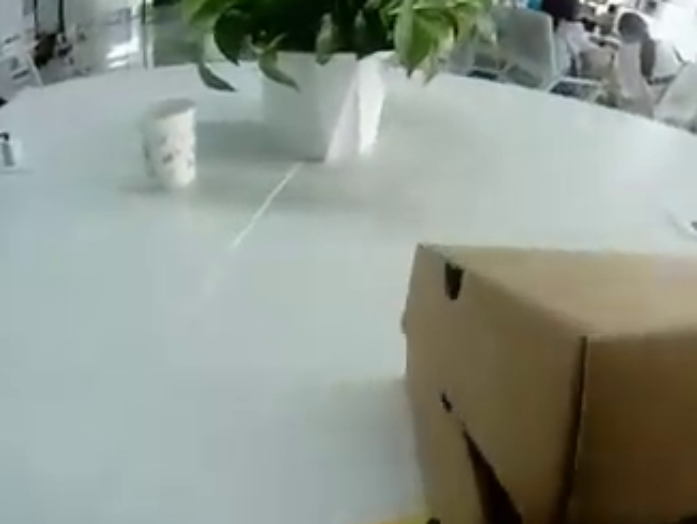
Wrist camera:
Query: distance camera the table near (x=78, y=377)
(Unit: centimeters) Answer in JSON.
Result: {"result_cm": 25.7}
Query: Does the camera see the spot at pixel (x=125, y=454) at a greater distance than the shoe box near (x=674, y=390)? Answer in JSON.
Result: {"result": true}
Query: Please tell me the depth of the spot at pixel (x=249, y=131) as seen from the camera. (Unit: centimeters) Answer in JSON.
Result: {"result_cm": 59.7}
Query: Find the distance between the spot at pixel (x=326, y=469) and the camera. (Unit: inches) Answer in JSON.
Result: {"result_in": 8.3}
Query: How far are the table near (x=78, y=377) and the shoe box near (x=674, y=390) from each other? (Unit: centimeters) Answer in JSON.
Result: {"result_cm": 31.6}
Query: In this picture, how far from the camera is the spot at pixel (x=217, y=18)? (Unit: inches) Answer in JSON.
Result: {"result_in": 16.0}
